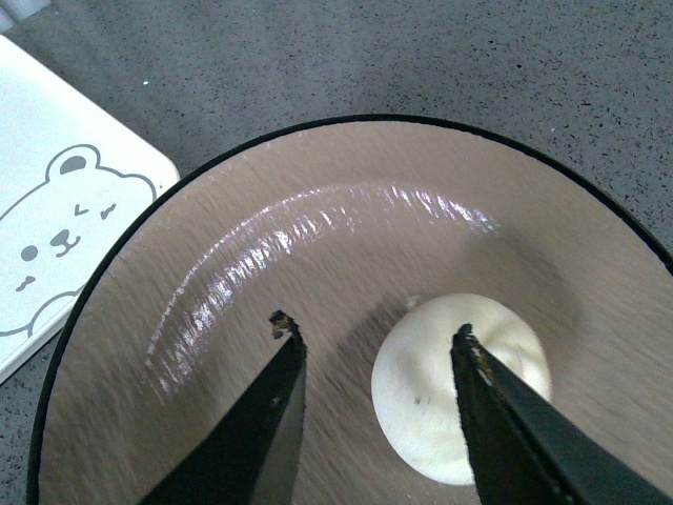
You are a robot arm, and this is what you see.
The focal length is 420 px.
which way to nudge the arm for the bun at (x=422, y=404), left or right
right
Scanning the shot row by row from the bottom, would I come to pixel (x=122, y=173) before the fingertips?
no
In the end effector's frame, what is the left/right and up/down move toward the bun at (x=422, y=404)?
right: 17 mm / down: 32 mm
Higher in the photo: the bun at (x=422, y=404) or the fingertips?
the fingertips
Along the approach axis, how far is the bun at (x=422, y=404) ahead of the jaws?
approx. 10 mm
